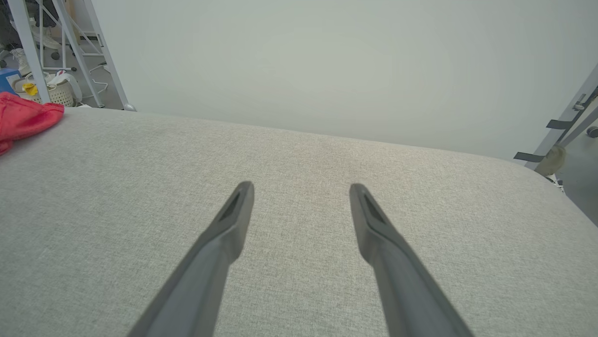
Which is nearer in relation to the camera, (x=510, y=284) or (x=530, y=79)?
(x=510, y=284)

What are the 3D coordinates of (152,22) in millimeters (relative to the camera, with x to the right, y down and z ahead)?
(-354, -354, 562)

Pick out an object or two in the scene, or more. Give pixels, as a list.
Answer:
- garment [12,120]

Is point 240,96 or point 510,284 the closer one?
point 510,284

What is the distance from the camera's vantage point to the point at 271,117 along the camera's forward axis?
636 mm

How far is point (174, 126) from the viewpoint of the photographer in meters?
0.420

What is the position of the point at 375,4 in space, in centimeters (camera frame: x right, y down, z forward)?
(14.0, -30.1, 44.0)

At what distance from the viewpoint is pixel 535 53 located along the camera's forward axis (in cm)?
42.8

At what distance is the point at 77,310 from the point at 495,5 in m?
0.677

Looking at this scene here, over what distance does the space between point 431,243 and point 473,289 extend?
52 millimetres

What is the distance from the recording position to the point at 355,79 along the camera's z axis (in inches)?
20.78

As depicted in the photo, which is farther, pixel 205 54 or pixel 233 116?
pixel 233 116

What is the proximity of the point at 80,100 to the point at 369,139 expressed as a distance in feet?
4.982

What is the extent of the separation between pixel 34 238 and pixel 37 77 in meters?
1.081

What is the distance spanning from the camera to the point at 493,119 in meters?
0.512

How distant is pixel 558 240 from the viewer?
0.908 ft

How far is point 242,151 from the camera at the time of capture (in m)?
0.358

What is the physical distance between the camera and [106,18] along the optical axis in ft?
1.910
